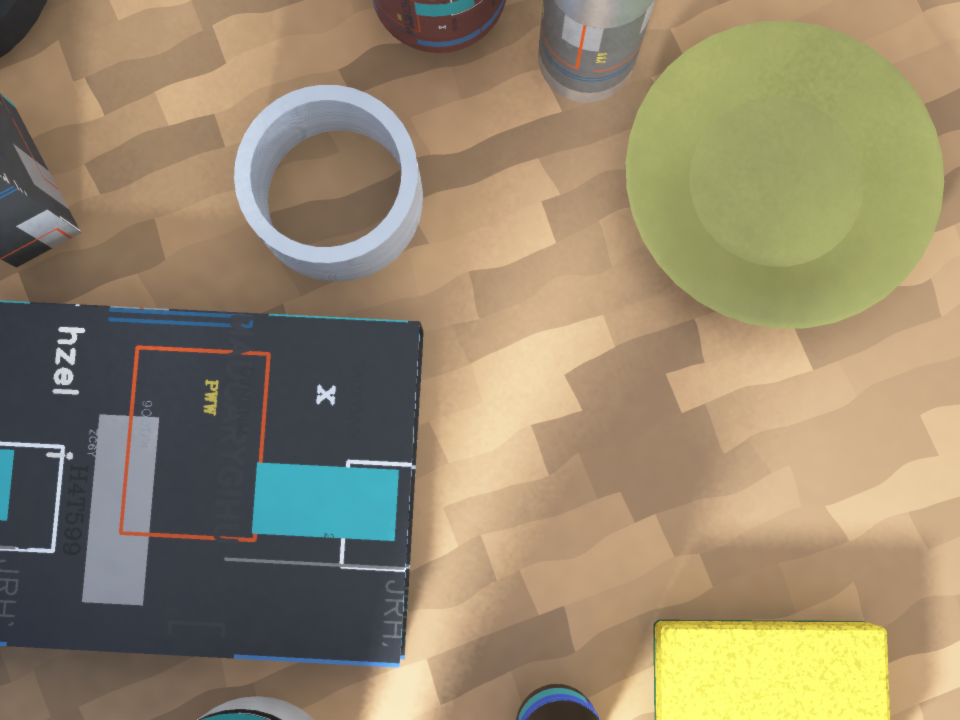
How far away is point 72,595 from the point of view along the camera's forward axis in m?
0.58

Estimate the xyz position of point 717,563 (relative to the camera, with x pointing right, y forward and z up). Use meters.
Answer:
(0.123, 0.611, -0.105)

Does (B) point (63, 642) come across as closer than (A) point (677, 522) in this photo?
Yes

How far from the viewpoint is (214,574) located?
580 mm

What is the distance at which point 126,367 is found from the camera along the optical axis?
0.59 meters

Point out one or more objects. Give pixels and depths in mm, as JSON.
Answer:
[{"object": "plate", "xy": [784, 174], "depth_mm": 634}]

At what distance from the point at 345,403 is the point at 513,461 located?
95 mm

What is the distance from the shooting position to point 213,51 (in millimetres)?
650

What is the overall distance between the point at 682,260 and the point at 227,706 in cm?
32.1

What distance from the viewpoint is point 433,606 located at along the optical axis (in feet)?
2.00

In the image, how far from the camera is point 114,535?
0.58 metres

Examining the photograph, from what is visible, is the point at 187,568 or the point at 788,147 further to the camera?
the point at 788,147

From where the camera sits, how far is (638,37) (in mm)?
578

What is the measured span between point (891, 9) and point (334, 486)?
15.67 inches

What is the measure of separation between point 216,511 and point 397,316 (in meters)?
0.14

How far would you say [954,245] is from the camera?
24.87 inches

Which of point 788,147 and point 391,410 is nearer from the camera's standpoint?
point 391,410

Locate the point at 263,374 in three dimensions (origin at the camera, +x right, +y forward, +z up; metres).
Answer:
(-0.109, 0.593, -0.007)
